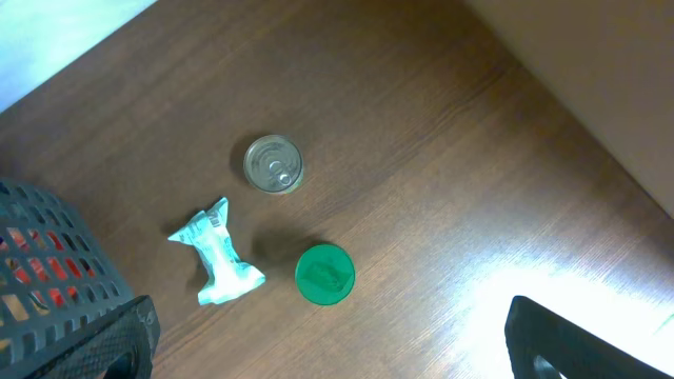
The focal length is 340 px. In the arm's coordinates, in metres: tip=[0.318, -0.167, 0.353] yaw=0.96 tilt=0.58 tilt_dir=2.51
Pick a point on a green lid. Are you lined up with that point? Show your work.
Green lid: at (326, 272)
Spot straight below the gripper: (331, 260)
Offset right in the image ≈ -0.004 m
Offset up in the image ≈ -0.012 m
Image right, in the arm's axes = (cos(yaw), sin(yaw)) = (cos(0.96), sin(0.96)) = (0.574, 0.819)
Image up, in the arm's axes = (-sin(yaw), cos(yaw)) = (-0.819, 0.574)
Move = offset right · image right + offset up · image up = -0.004 · (0.574, 0.819) + (-0.012) · (-0.819, 0.574) = (0.008, -0.010) m
Target = tip + move = (0.318, -0.167) + (0.008, -0.010) = (0.326, -0.177) m
Length of the move = √(0.008² + (-0.010)²) = 0.013 m
Lined up (within 0.02 m)? 0.013 < 0.02, so yes
